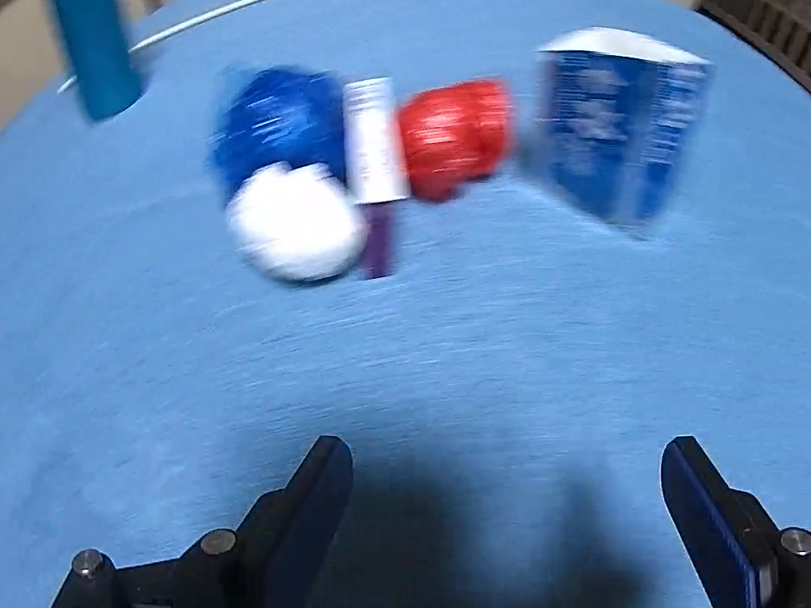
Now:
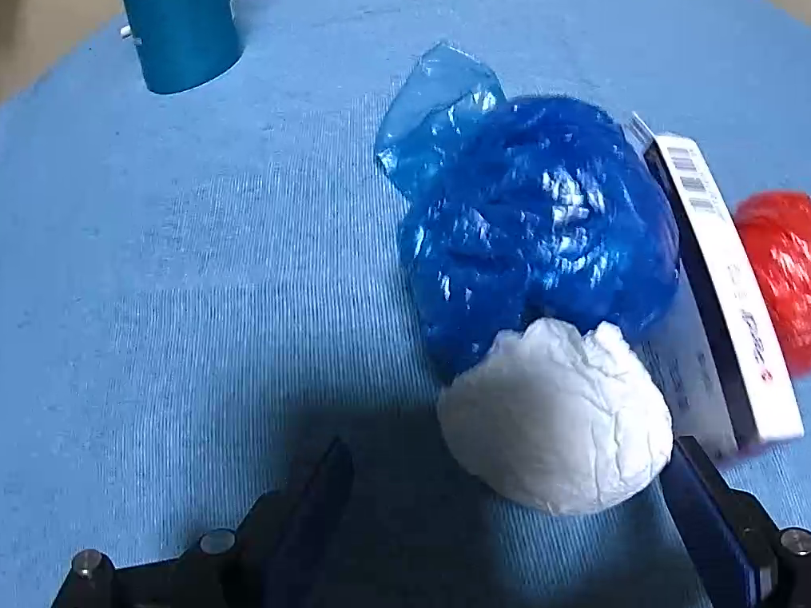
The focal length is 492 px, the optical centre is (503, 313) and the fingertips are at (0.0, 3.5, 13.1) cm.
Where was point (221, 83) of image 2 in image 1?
[133, 110]
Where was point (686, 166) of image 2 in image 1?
[362, 91]
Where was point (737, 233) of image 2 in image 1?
[397, 120]
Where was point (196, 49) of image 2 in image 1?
[117, 88]
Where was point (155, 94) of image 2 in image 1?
[93, 122]
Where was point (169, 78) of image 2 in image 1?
[100, 111]
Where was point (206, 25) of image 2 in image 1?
[119, 73]
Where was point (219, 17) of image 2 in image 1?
[126, 68]
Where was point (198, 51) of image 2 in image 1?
[118, 89]
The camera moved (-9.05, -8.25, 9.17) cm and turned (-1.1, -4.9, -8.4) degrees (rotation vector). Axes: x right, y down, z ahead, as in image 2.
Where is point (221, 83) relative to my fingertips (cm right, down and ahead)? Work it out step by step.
Match in image 1: (133, 110)
Lens distortion: too large to triangulate
Estimated depth ≈ 21.4 cm
Right of the camera ≈ -15.3 cm
Down from the camera ≈ -12.5 cm
From the fingertips = (right, down, depth) - fingertips = (-15.3, -12.5, 21.4) - (0.0, 3.5, 13.1) = (-15.3, -16.0, 8.3) cm
Between the fingers? no
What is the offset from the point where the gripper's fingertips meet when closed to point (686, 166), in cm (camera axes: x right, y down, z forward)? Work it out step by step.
Match in image 1: (362, 91)
Lens distortion: too large to triangulate
Estimated depth ≈ 14.0 cm
Right of the camera ≈ 5.7 cm
Down from the camera ≈ -4.5 cm
From the fingertips = (right, down, depth) - fingertips = (5.7, -4.5, 14.0) - (0.0, 3.5, 13.1) = (5.7, -8.0, 0.9) cm
Between the fingers? no
